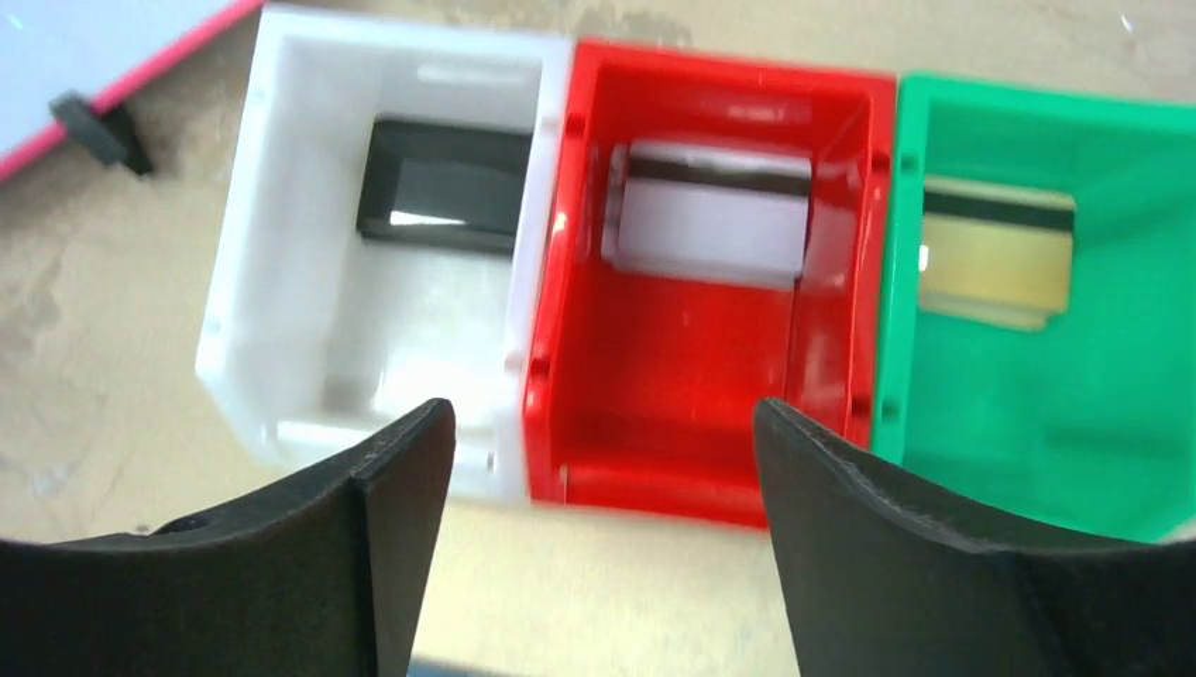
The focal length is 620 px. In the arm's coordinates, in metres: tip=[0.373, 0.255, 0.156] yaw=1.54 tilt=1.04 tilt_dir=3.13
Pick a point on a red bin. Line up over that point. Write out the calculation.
Red bin: pixel (677, 409)
Going straight down, the gripper lands at: (618, 424)
Offset right in the picture: about 0.028 m
Offset up in the picture: about 0.007 m
Picture right, in the arm's axes = (cos(yaw), sin(yaw)) = (cos(1.54), sin(1.54)) = (0.031, 1.000)
Picture up, in the arm's axes = (-sin(yaw), cos(yaw)) = (-1.000, 0.031)
Move = offset right * picture right + offset up * picture up = 0.028 * (0.031, 1.000) + 0.007 * (-1.000, 0.031) = (-0.006, 0.028) m
Target = tip + move = (0.373, 0.255) + (-0.006, 0.028) = (0.367, 0.283) m
Distance to move = sqrt((-0.006)^2 + 0.028^2) = 0.029 m
Already lined up (within 0.02 m)? 0.029 >= 0.02, so no
